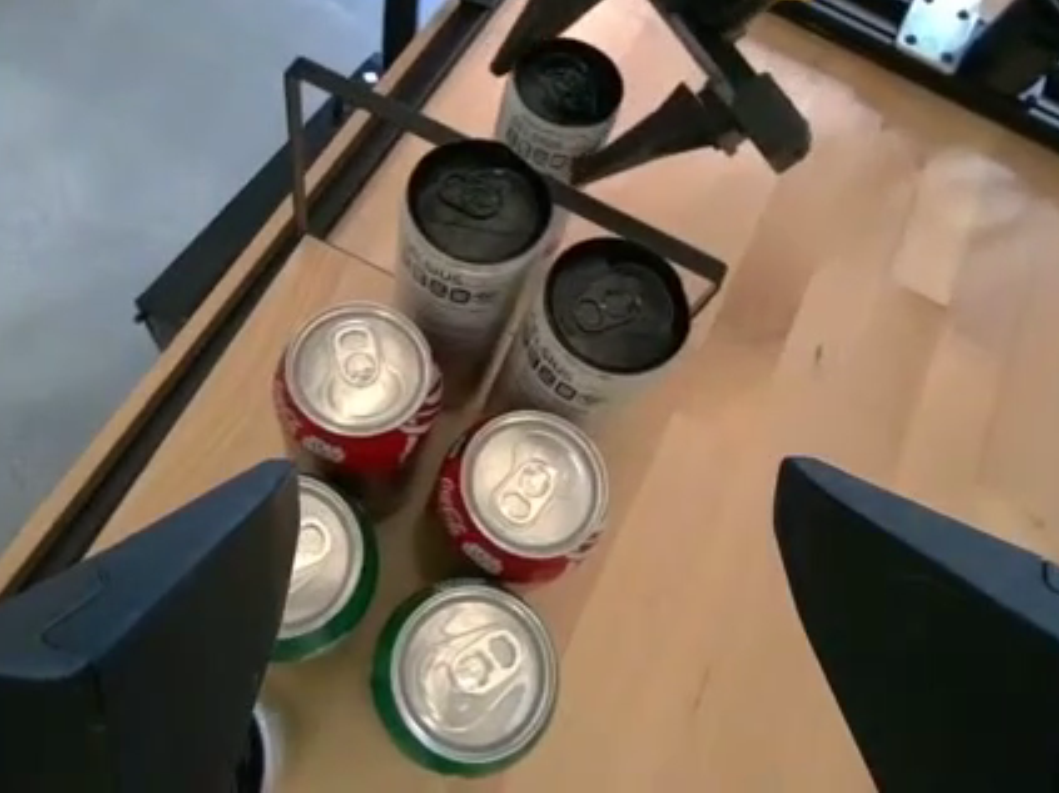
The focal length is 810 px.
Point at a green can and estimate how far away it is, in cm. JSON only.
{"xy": [336, 551], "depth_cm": 27.3}
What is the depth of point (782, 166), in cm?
35.4
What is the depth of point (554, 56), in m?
0.392
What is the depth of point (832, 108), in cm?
61.1
